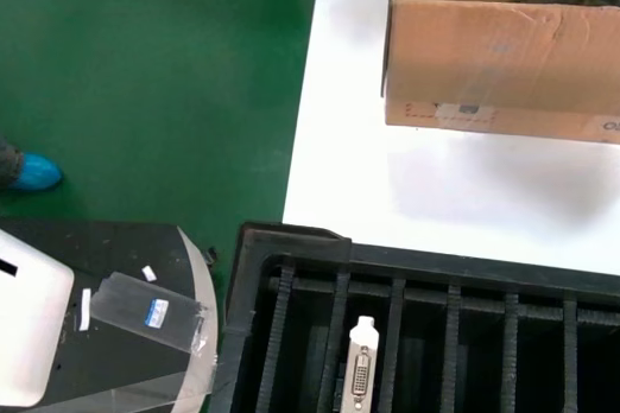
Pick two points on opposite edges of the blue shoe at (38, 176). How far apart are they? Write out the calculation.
True size ≈ 9.9 cm
Edge pixels: (32, 191), (46, 158)
Apparent size = √((46 − 32)² + (191 − 158)²) = 36 px
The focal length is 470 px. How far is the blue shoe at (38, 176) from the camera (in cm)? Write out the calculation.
Depth = focal length × true size / apparent size = 470 × 9.9 / 36 = 129.2 cm
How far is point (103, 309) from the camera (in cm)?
92.7
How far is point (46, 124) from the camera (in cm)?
137.9
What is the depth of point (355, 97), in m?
0.532
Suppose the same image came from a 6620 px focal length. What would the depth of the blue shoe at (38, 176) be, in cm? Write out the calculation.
Depth = focal length × true size / apparent size = 6620 × 9.9 / 36 = 1820.5 cm
